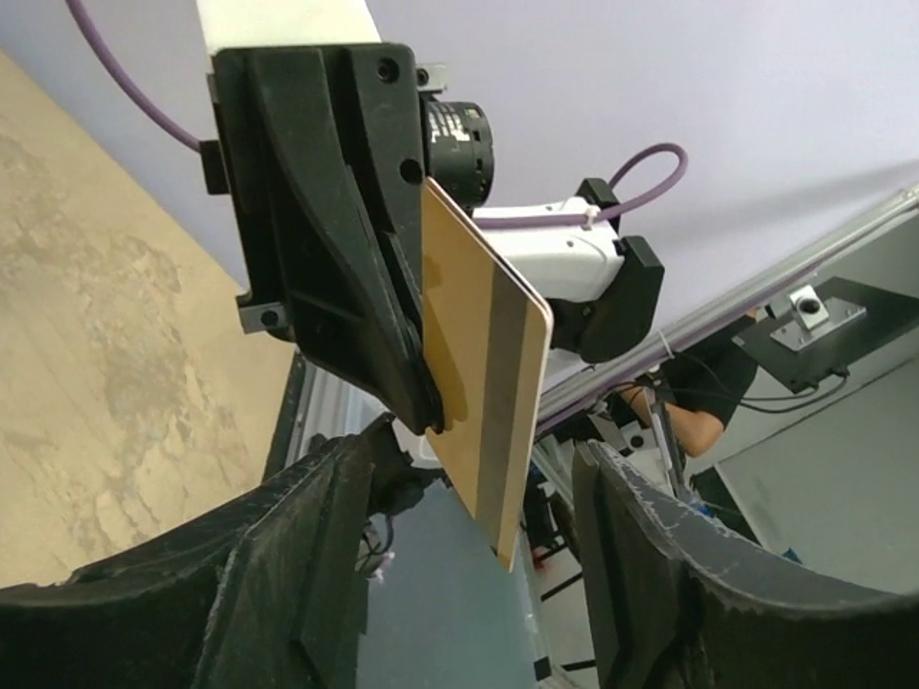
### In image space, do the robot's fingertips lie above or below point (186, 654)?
Above

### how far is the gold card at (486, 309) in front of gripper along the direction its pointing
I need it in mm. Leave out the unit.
10

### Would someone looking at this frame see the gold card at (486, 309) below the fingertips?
No

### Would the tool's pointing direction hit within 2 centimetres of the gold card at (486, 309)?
No

